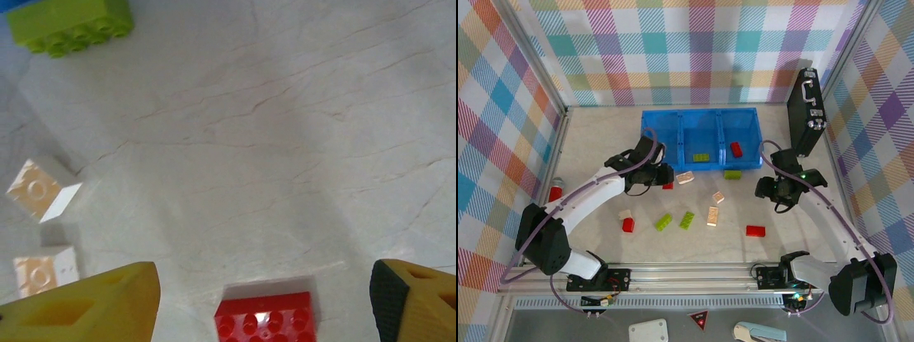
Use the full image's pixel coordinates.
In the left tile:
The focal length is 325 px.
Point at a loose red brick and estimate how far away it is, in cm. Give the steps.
Pixel: (266, 325)
Edge pixels: (217, 331), (314, 321)
Span in pixels = sqrt((314 - 217)^2 + (331 - 321)^2) = 98 px
Actual span ≈ 6.3 cm
Distance = focal length * actual span / span in pixels = 325 * 6.3 / 98 = 20.9 cm
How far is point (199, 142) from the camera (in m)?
0.218
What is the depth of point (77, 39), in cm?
20.4
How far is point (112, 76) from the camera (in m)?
0.221
